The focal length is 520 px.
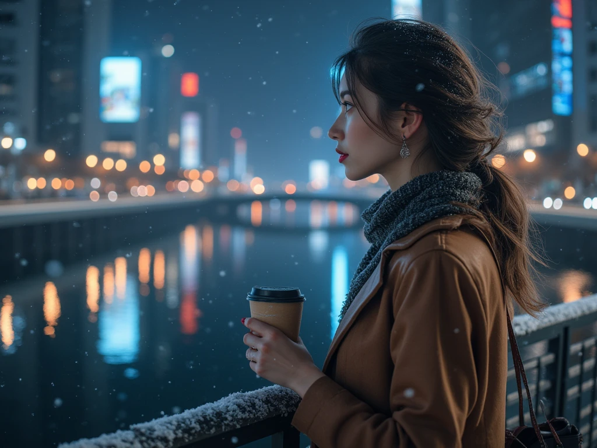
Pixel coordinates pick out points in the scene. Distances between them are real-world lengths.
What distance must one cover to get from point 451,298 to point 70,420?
1118 centimetres

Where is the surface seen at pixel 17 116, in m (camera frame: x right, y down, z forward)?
(-31.07, -11.81, 57.81)

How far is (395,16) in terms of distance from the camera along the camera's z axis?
164 cm

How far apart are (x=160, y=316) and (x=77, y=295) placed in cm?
473

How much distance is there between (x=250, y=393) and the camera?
1351mm

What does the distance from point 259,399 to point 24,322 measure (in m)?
18.6

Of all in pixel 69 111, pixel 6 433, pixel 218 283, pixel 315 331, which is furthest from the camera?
pixel 69 111

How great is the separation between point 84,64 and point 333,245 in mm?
51296

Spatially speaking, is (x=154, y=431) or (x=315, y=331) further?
(x=315, y=331)

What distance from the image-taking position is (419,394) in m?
0.99

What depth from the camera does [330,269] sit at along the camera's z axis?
3092cm

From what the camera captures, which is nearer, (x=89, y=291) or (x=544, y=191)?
(x=89, y=291)

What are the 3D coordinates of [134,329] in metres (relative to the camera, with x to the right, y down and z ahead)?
(-5.54, 3.59, 17.75)

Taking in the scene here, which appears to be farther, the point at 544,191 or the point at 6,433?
the point at 544,191

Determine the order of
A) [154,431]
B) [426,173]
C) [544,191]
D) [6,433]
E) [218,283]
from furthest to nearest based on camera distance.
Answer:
[544,191] > [218,283] > [6,433] > [426,173] > [154,431]

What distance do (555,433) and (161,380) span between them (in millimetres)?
12604

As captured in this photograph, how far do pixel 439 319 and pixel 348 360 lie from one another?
27cm

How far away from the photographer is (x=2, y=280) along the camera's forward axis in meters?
22.8

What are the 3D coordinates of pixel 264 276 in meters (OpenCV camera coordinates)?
(-1.87, 2.86, 28.66)

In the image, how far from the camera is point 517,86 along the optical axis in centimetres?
5597

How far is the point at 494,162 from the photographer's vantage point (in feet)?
5.99

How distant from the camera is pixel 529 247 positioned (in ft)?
5.76

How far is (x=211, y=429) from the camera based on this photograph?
1.19 metres
